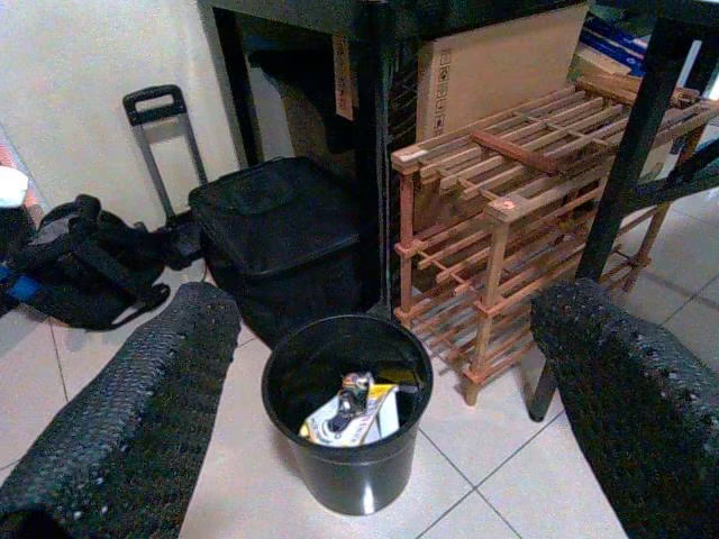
<question>Of the two, point (143, 390) and point (401, 121), which one is farther back? Return JSON.</question>
<answer>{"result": "point (401, 121)"}</answer>
<question>How much distance separates the camera from point (155, 229) (cm)? Return JSON.</question>
<answer>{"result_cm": 136.7}</answer>
<question>Which has the lower depth value, point (161, 90) or point (443, 75)? Return JSON.</question>
<answer>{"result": "point (443, 75)"}</answer>
<question>How far are point (161, 90) and point (401, 121) from each other (cm)? Return JSON.</question>
<answer>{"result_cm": 73.6}</answer>
<question>Depth estimate for point (108, 323), please. In cm, please. Return JSON.</question>
<answer>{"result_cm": 111.8}</answer>
